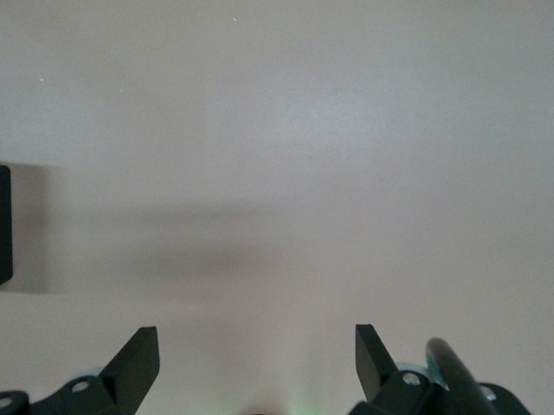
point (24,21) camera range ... 57.9 cm.
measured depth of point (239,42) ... 59.1 cm.
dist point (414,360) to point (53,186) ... 78.8 cm.
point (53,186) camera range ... 62.0 cm.
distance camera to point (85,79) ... 59.4 cm.
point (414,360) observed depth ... 68.7 cm.
